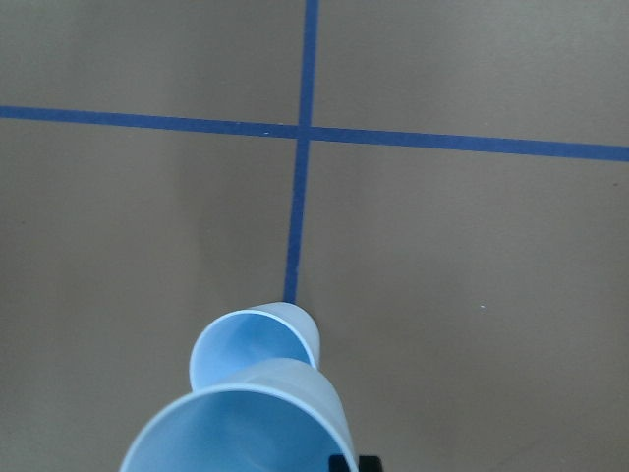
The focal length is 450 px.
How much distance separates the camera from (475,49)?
1.039 ft

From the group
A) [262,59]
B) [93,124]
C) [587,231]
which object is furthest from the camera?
[93,124]

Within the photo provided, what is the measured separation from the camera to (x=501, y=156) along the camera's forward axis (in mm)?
316

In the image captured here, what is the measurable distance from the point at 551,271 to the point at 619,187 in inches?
2.82

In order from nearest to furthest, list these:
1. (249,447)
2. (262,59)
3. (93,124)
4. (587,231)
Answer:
(249,447)
(587,231)
(262,59)
(93,124)

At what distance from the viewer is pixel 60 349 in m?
0.379

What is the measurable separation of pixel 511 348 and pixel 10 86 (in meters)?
0.447

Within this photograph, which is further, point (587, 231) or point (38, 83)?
point (38, 83)

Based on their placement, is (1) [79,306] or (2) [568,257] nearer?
(2) [568,257]

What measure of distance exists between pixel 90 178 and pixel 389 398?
292 millimetres

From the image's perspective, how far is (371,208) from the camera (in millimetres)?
333

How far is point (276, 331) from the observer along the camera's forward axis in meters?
0.344

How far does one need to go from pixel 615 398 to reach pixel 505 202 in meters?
0.155

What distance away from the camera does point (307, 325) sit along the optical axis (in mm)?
310

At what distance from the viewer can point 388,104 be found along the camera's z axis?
0.328 m

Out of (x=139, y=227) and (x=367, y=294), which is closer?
(x=367, y=294)

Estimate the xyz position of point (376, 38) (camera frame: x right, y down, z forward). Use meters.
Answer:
(0.045, -0.141, 0.327)

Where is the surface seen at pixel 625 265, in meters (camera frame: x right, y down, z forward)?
(0.211, 0.021, 0.307)

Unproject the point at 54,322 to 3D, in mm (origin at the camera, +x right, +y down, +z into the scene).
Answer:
(-218, 73, 378)

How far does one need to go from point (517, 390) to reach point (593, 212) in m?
0.134

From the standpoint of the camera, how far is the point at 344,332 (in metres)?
0.339

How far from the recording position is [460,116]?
1.049ft

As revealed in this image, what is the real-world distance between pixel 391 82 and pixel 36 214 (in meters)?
0.306
